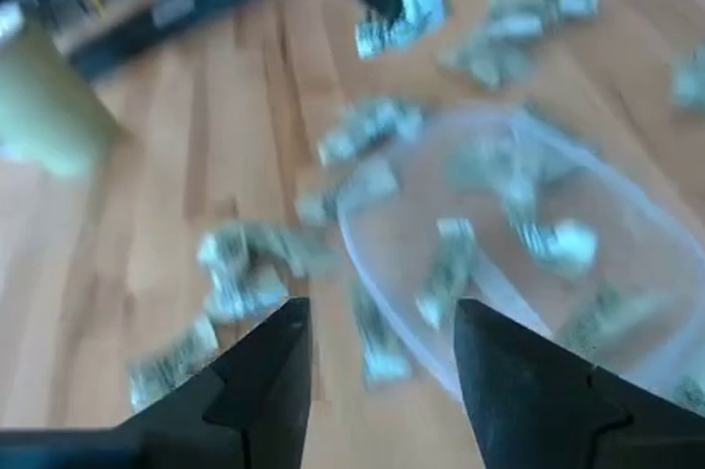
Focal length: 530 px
Relative to the gripper, the bin at [658, 284] is on the right.
Along where the gripper points, the separation between its tips and the bin at [658, 284] is 9 cm.
